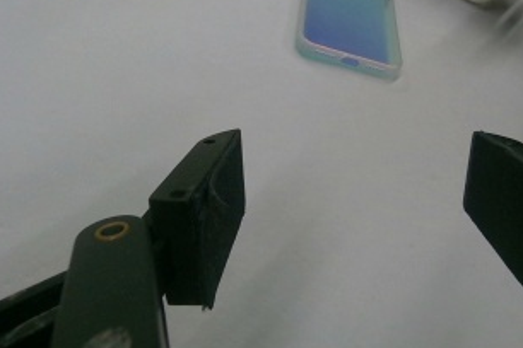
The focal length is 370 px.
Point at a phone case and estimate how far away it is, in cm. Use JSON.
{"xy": [349, 12], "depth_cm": 28.9}
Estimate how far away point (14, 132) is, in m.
0.16
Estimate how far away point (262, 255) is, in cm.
16.0
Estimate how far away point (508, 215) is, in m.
0.09
